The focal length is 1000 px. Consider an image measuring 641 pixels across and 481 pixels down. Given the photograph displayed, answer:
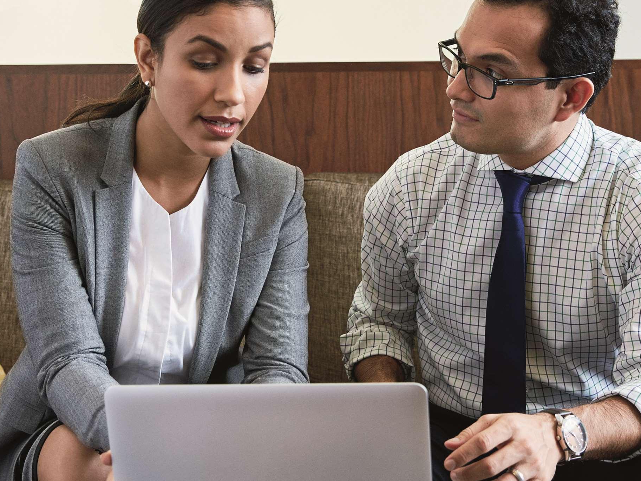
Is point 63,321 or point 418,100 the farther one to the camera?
point 418,100

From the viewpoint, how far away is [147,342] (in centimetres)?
156

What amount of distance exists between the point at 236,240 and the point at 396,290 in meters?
0.32

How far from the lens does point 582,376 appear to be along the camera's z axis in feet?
5.09

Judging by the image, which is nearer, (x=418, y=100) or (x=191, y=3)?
(x=191, y=3)

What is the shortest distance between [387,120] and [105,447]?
1202 mm

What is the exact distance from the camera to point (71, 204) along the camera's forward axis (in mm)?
1518

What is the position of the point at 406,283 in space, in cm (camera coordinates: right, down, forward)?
(15, 7, 173)

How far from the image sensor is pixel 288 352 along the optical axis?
159 centimetres

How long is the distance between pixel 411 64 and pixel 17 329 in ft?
3.46

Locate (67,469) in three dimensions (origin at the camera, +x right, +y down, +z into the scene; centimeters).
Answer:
(-35, 31, 139)

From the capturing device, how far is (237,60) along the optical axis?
1.43m

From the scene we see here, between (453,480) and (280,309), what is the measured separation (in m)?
0.55

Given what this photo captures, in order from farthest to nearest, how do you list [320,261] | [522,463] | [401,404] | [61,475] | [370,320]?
[320,261]
[370,320]
[61,475]
[522,463]
[401,404]

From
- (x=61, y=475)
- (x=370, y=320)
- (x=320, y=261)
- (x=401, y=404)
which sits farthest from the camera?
(x=320, y=261)

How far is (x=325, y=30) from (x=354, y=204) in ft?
1.71

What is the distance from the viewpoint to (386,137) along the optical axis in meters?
2.33

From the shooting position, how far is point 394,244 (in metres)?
1.71

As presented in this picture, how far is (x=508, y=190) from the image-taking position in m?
1.58

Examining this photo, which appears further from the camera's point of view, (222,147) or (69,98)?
(69,98)

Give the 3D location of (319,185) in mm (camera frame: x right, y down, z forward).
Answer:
(-3, -117, 2128)

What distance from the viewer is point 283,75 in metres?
2.33

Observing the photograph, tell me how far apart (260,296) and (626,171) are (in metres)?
0.61
